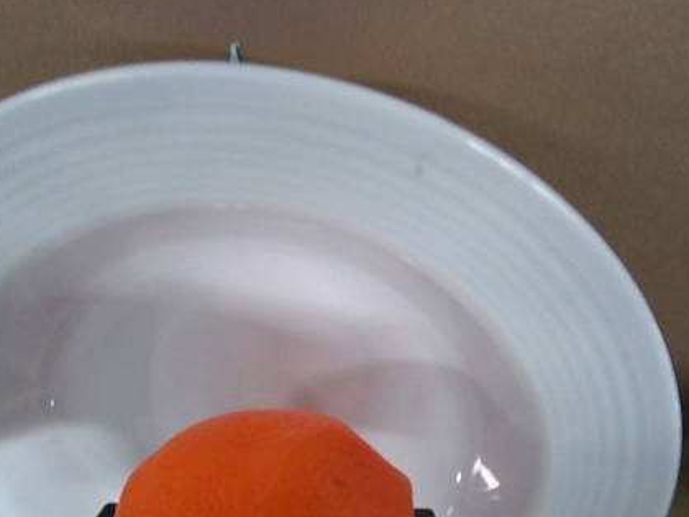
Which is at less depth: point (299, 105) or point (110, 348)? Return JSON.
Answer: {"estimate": "point (299, 105)"}
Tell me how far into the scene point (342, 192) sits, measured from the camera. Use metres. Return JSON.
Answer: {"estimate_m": 0.133}
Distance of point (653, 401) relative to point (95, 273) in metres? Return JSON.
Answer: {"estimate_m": 0.135}
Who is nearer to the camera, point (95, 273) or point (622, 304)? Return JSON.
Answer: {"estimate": "point (622, 304)"}
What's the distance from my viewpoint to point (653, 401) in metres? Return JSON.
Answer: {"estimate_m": 0.141}
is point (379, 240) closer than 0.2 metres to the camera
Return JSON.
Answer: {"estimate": true}
